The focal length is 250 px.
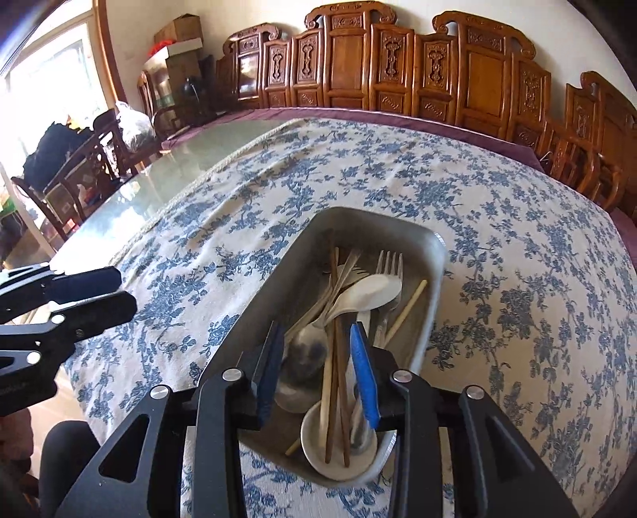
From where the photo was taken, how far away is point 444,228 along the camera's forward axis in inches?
10.79

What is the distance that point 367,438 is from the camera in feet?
0.44

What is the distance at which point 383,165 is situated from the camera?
388mm

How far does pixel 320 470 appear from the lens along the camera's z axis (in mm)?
106

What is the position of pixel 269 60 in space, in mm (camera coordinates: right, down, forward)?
(-298, -1313, 1107)

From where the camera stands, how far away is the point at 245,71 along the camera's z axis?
1218mm

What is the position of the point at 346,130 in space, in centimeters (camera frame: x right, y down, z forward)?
(7.1, -33.9, 52.9)

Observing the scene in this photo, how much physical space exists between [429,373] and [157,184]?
0.64m

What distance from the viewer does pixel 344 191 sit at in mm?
337

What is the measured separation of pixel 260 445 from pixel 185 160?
0.66 metres

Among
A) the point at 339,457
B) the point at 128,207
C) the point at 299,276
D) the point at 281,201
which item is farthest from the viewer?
the point at 128,207

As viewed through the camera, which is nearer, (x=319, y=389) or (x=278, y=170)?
(x=319, y=389)

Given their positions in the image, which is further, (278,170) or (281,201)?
(278,170)

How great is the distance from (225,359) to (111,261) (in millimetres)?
339

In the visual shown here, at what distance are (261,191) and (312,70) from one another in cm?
120.6

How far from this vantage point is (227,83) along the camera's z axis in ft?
4.34

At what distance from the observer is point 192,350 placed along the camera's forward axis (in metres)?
0.20

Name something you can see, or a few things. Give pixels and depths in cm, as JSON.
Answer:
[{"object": "white plastic spoon", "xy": [370, 293], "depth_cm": 19.4}, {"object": "metal tray", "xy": [433, 255], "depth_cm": 20.1}, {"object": "white ceramic spoon", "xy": [318, 448], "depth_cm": 12.0}, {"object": "fork", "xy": [390, 262], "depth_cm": 22.9}, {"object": "metal spoon", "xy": [306, 346], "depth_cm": 17.6}]
